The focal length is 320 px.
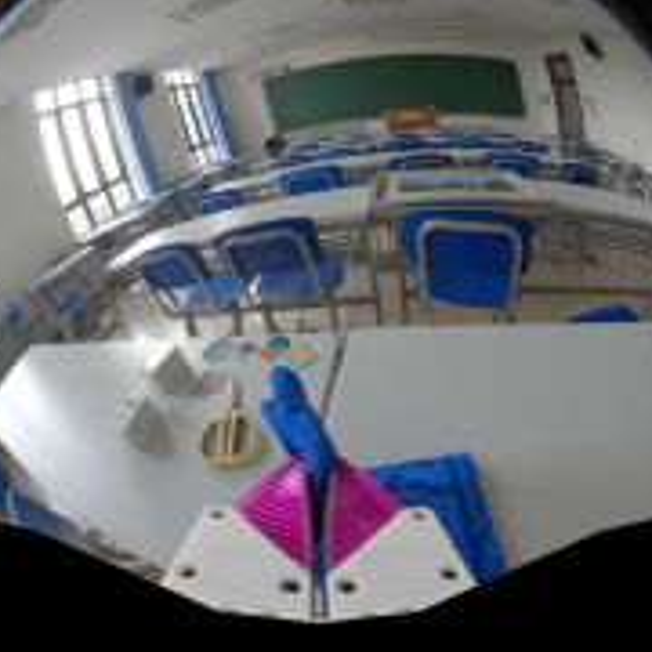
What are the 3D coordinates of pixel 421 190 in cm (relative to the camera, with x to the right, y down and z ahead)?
(33.5, -47.4, 99.9)

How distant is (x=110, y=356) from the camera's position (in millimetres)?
595

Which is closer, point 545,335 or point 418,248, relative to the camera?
point 545,335

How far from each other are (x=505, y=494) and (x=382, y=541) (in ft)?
0.81

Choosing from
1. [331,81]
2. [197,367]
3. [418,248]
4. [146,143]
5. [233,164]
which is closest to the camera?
[197,367]

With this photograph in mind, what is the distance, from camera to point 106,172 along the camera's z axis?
343.6 centimetres

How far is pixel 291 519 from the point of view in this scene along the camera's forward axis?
0.09 meters

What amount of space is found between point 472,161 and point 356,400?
185.2cm

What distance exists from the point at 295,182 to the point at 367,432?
1.78 metres

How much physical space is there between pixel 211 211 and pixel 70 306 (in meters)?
1.71

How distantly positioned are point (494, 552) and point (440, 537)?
0.20 m

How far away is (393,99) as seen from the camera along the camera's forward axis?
5.15m

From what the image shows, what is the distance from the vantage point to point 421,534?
0.261 feet

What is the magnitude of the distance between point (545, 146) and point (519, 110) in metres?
4.84

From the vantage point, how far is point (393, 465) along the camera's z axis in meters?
0.29

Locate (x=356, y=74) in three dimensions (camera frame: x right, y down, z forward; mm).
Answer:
(657, -5131, 4870)

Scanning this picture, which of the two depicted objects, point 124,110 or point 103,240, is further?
point 124,110

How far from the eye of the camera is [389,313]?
5.938ft

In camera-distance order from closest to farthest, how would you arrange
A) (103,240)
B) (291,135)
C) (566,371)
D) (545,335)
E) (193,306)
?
(566,371) < (545,335) < (193,306) < (103,240) < (291,135)

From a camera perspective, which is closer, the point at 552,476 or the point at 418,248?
the point at 552,476

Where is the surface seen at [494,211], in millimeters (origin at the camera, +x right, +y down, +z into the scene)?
(435, -297, 698)

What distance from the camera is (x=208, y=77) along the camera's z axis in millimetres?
4886

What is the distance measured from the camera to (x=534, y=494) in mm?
227
